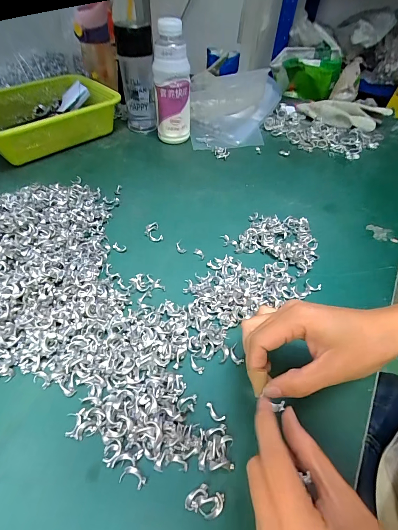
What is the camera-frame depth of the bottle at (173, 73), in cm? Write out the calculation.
Edges: (168, 16), (175, 144)
True size across the line of sight ≈ 24.2 cm
Size in pixels = √((175 − 168)² + (144 − 16)²) = 128 px
Focal length ≈ 290 px
Distance from the camera = focal length × true size / size in pixels = 290 × 24.2 / 128 = 54.8 cm
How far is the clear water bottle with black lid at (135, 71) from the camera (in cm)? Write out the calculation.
Edges: (132, 24), (141, 133)
True size across the line of sight ≈ 21.5 cm
Size in pixels = √((141 − 132)² + (133 − 24)²) = 109 px
Distance from the camera = focal length × true size / size in pixels = 290 × 21.5 / 109 = 57.2 cm
